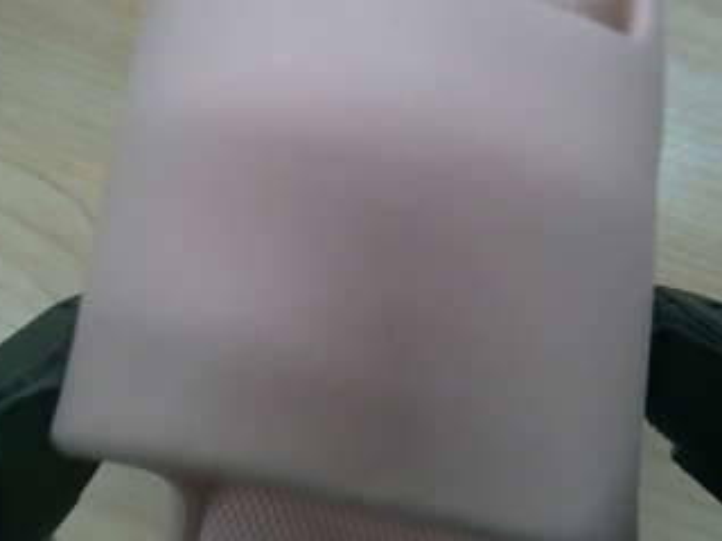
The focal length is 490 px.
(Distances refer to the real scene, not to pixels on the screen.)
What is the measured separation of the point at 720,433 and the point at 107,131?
14.7 centimetres

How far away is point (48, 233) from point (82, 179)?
19 millimetres

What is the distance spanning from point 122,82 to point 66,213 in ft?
0.13

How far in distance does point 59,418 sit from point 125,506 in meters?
0.10

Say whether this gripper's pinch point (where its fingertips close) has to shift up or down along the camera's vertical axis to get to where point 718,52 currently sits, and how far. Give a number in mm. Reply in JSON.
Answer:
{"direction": "up", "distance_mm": 65}

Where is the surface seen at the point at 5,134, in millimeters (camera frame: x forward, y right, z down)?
(132, -100, -38)

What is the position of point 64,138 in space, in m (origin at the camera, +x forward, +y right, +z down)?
(0.131, -0.082, -0.037)

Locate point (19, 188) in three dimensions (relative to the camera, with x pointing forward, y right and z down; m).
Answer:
(0.133, -0.097, -0.023)

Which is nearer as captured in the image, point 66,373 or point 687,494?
point 66,373

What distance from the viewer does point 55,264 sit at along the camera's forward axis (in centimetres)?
13.5

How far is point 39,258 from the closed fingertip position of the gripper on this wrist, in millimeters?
98

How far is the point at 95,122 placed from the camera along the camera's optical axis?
13.1cm

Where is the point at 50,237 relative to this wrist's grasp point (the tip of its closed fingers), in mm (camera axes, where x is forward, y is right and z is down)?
(21, -91, -16)

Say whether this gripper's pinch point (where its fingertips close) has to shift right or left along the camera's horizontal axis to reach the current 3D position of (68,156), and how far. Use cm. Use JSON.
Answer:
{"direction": "left", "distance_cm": 8.4}

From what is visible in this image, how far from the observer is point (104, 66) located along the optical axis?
12.9cm

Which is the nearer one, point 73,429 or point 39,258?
point 73,429

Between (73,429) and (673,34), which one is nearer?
(73,429)

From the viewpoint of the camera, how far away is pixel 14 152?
13.2 cm

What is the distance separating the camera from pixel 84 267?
0.14m

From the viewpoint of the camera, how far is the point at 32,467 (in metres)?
0.06

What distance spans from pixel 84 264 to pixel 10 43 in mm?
64

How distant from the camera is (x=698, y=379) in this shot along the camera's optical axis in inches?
2.86

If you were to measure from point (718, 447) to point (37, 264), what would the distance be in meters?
0.16

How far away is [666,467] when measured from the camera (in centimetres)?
14.2

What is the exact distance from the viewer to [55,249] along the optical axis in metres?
0.13
